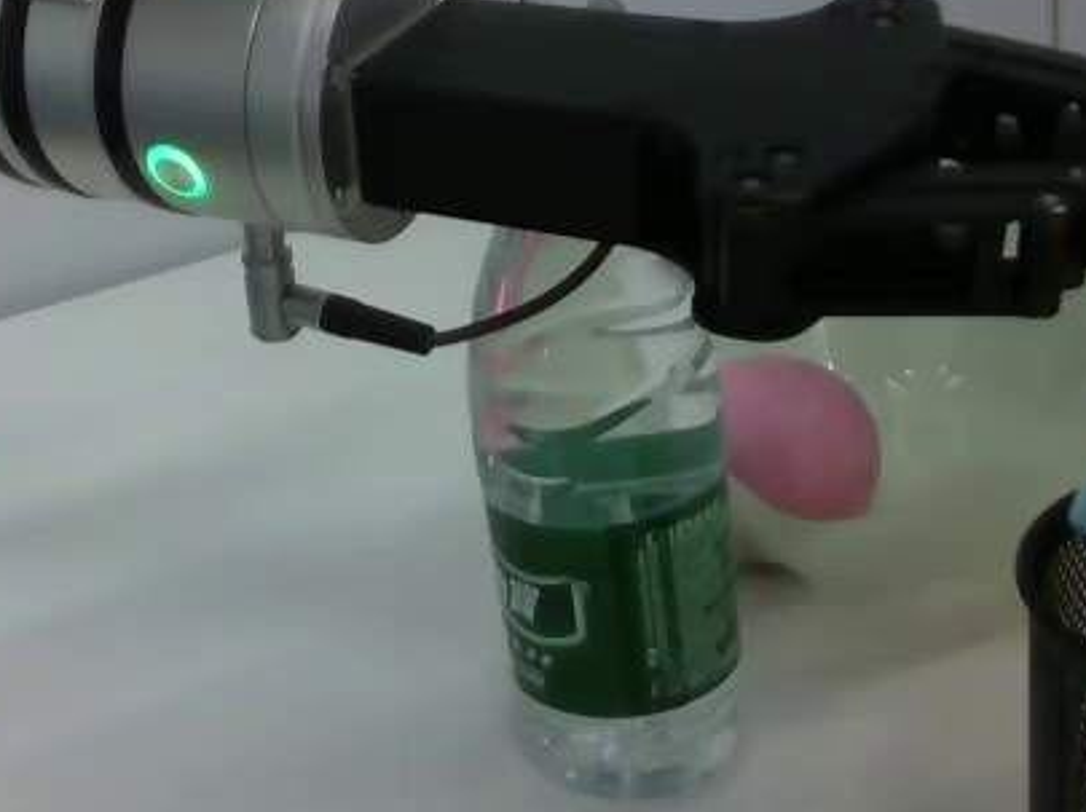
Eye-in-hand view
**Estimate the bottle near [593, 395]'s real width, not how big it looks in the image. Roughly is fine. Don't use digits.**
Fifty-six millimetres

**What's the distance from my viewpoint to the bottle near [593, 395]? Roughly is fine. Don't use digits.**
Three hundred sixty-two millimetres

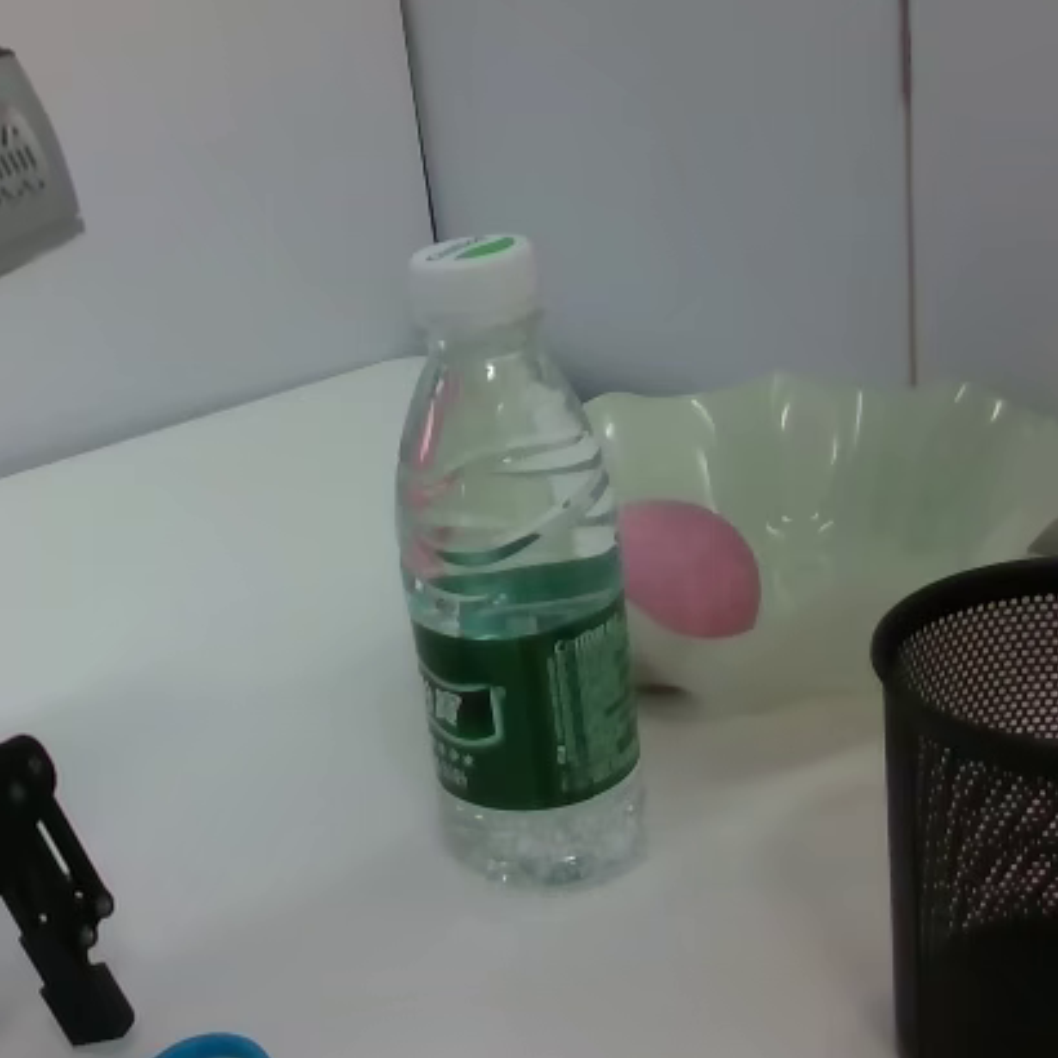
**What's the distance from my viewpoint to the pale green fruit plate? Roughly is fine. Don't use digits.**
Six hundred thirteen millimetres

